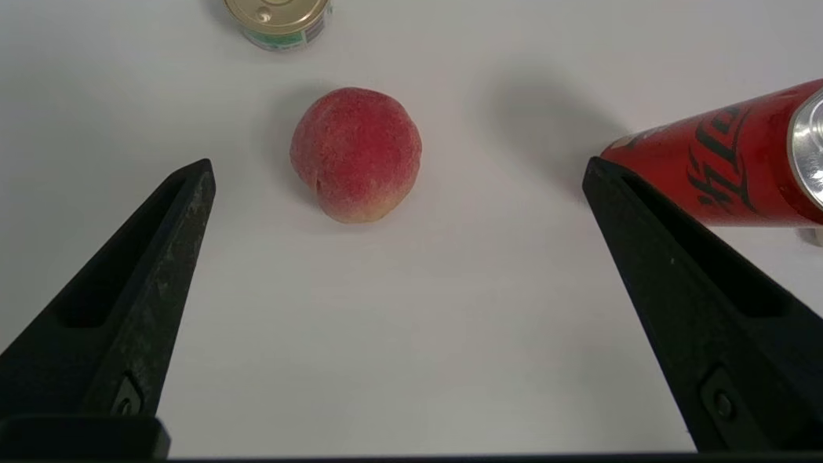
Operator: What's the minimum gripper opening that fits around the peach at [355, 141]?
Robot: Just about 6.3 centimetres.
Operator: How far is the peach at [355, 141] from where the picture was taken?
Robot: Estimated at 24.8 centimetres.
